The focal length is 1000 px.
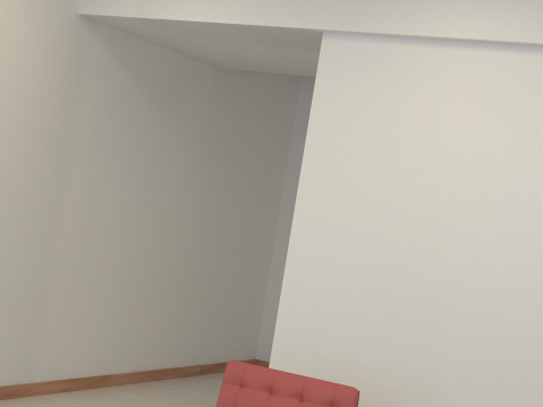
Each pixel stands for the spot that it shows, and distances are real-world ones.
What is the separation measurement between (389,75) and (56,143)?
8.29 feet

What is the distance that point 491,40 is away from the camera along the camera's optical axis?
5.73 metres

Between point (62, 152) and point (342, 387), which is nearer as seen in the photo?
point (342, 387)

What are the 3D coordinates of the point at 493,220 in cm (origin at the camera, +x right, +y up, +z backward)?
(128, -10, -573)

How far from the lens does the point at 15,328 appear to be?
710 cm

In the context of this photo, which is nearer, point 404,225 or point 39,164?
point 404,225

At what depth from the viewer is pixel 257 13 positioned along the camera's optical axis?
21.3 ft

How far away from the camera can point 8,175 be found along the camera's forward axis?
22.4 ft

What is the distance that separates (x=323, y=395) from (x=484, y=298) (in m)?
1.36

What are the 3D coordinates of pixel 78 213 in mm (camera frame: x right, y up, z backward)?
(-1430, -73, -7521)

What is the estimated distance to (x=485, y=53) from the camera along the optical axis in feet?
19.1

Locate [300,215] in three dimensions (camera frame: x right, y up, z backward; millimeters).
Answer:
(186, -77, -6313)

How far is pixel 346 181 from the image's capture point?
20.3 ft

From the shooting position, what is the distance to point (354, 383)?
19.8 ft

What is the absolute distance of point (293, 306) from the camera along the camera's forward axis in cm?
629

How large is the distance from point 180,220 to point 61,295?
155 centimetres

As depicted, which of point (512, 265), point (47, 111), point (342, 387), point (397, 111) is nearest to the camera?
point (342, 387)

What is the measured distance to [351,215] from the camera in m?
6.15

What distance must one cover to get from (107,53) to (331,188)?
232 cm

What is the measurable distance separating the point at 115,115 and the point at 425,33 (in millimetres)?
2800

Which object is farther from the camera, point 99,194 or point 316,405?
point 99,194

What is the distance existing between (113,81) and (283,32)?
1.69 m

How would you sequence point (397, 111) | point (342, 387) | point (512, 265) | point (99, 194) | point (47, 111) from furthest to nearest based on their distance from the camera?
point (99, 194) > point (47, 111) > point (397, 111) > point (512, 265) > point (342, 387)
